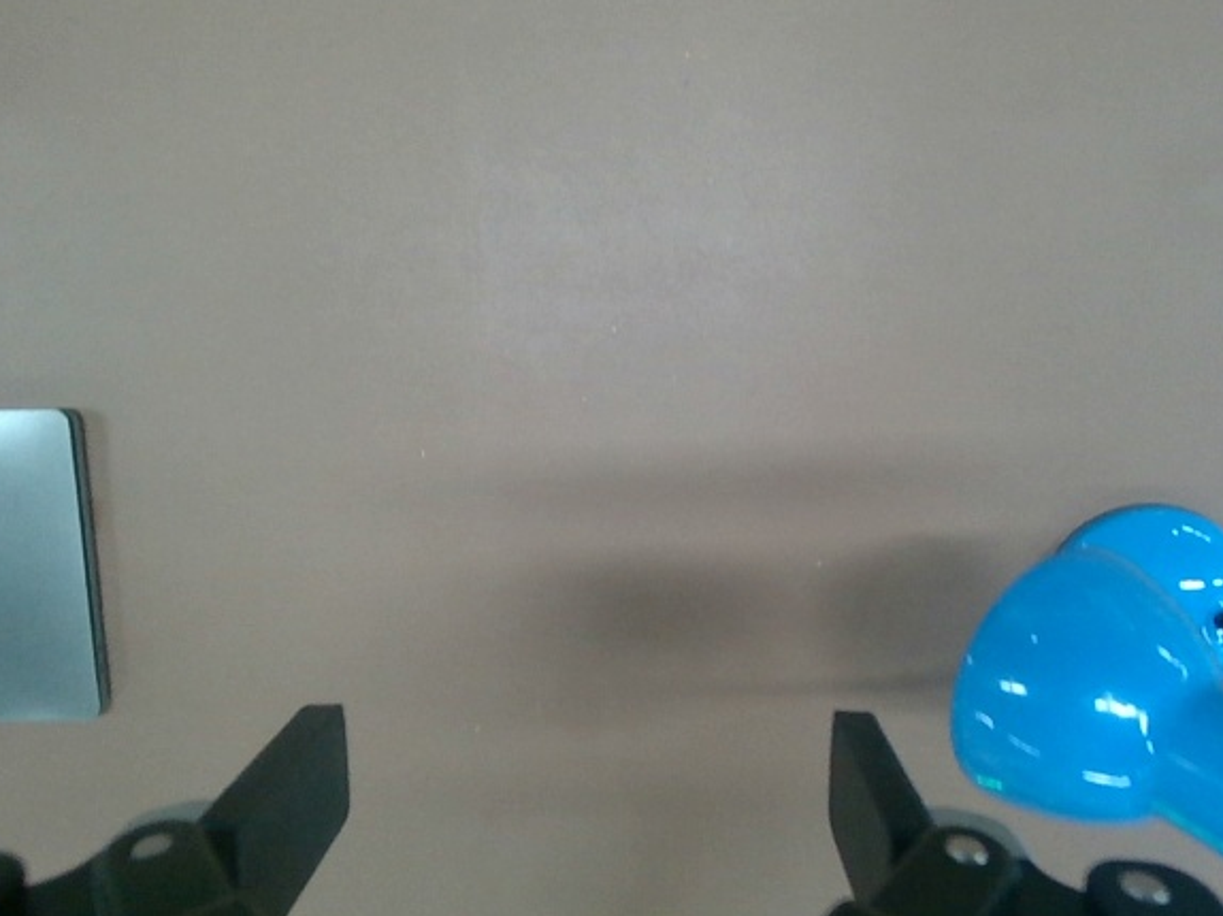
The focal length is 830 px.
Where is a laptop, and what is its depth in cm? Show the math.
Location: (26, 563)
Edges: (38, 410), (38, 721)
Size in pixels = 721 - 410 = 311 px
Actual size: about 21.3 cm
Distance from the camera = focal length * actual size / size in pixels = 830 * 21.3 / 311 = 56.8 cm
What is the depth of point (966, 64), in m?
0.50
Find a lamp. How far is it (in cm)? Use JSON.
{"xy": [1128, 695], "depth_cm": 29.6}
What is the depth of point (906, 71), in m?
0.50
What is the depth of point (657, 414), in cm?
53.1
